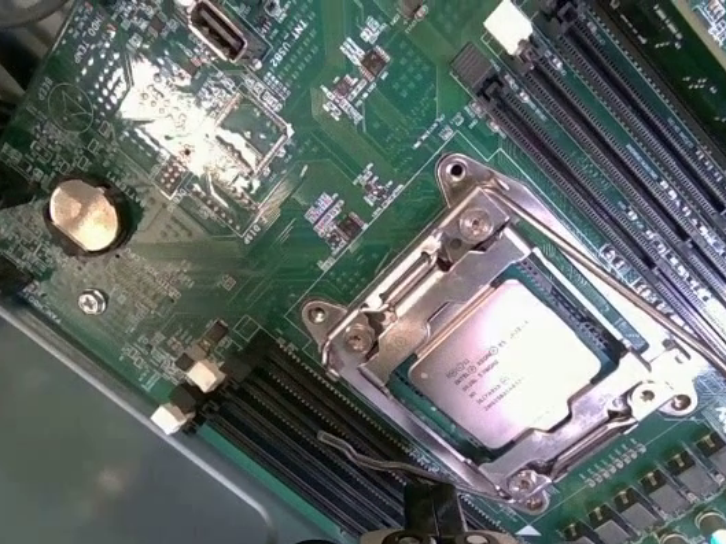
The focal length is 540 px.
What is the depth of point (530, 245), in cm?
13.9
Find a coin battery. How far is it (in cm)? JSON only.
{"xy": [85, 217], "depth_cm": 14.9}
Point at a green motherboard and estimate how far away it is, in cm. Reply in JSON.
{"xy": [293, 166], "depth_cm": 14.4}
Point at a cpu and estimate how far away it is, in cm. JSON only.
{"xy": [520, 366], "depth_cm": 15.2}
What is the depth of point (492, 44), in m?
0.13
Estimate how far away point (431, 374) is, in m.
0.16
